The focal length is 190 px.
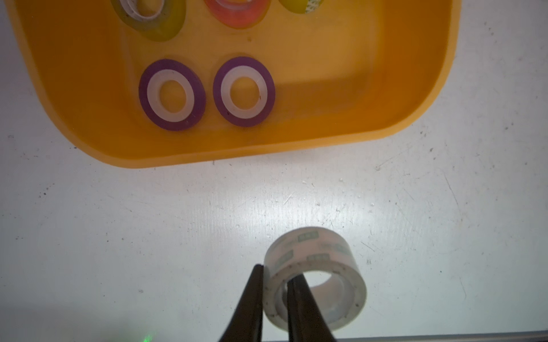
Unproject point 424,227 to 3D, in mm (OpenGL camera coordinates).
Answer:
(163, -59, -206)

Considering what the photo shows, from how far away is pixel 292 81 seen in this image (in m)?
0.171

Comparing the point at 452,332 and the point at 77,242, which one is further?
the point at 452,332

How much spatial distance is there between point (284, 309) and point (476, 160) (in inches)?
9.21

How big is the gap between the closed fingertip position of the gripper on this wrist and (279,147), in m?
0.067

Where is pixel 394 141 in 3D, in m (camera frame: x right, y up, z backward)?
(0.117, 0.025, -0.186)

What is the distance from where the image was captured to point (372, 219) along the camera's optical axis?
0.666 ft

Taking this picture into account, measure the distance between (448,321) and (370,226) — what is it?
16.5cm

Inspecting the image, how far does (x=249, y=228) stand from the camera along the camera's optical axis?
0.202 meters

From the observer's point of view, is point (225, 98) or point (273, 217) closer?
point (225, 98)

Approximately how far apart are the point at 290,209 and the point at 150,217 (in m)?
0.144

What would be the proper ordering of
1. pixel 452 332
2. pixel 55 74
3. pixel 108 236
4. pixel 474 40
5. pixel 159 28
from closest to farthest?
pixel 55 74, pixel 159 28, pixel 474 40, pixel 108 236, pixel 452 332

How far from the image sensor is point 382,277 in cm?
21.9

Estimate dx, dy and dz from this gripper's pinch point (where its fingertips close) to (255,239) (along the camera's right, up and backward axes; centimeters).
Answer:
(-1.9, -2.1, -11.0)

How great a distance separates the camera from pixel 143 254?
0.675 feet

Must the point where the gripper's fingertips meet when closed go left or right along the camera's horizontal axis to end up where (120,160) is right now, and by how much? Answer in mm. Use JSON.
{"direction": "left", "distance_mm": 95}

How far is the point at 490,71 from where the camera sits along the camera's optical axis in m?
0.174

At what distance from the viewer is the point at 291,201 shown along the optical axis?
19.7 centimetres

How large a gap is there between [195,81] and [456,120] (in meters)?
0.243

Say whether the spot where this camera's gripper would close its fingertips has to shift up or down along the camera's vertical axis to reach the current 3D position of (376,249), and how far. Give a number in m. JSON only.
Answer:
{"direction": "down", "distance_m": 0.033}

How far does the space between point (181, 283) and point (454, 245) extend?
307 mm

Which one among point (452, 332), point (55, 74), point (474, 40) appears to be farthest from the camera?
point (452, 332)

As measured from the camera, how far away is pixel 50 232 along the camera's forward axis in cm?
19.8

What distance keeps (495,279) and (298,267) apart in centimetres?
29.9

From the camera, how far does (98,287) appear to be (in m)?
0.213

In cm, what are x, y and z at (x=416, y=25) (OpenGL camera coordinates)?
(9.8, 9.3, -13.2)

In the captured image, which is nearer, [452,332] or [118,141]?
[118,141]
